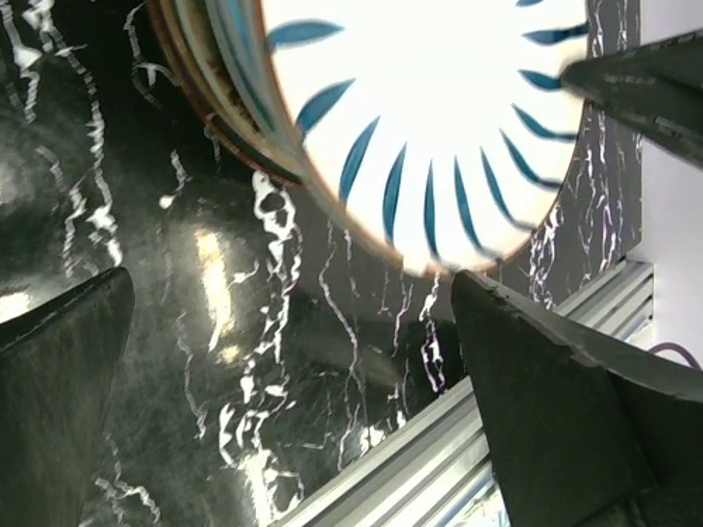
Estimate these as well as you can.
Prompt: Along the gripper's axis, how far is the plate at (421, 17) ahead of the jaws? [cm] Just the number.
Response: 12

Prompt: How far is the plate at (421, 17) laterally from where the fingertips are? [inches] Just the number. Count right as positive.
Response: 2

